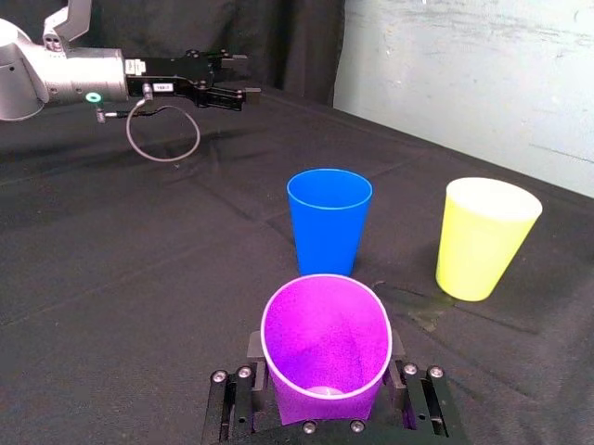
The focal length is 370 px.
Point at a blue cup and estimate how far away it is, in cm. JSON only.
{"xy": [329, 198], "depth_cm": 31.0}
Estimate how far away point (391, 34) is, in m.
0.866
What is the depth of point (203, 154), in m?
0.526
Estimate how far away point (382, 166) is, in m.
0.498
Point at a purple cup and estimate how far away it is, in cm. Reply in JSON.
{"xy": [327, 333], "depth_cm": 18.9}
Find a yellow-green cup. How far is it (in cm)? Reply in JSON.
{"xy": [475, 268], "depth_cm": 26.5}
